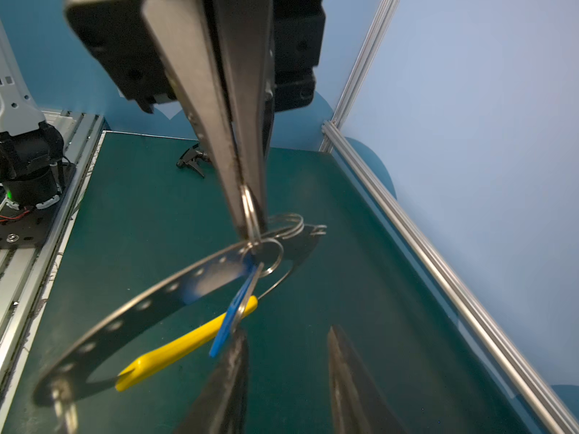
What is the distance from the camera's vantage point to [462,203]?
54.0 cm

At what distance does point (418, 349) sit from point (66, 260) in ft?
2.07

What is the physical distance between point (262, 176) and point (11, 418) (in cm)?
40.1

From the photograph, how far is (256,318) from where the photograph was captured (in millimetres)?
420

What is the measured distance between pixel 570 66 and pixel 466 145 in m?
0.18

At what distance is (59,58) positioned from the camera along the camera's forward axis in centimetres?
53.6

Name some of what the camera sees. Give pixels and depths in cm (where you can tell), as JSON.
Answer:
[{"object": "keyring", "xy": [145, 303]}, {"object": "bench", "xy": [145, 211], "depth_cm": 48.7}, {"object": "keys", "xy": [229, 327]}]

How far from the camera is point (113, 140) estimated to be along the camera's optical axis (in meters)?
0.59

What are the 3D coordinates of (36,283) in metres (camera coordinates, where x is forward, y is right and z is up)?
(0.347, -0.365, -0.089)

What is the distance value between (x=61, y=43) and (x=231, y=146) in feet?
2.49

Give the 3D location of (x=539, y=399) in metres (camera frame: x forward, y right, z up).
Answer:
(0.410, 0.388, -0.264)

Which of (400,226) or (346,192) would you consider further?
(346,192)

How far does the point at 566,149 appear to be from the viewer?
38.9 cm

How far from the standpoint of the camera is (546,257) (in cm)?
42.4

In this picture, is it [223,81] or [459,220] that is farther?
[459,220]

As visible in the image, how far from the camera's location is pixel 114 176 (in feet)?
1.71

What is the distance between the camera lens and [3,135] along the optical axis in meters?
0.30

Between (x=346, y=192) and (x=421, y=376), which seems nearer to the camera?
(x=421, y=376)
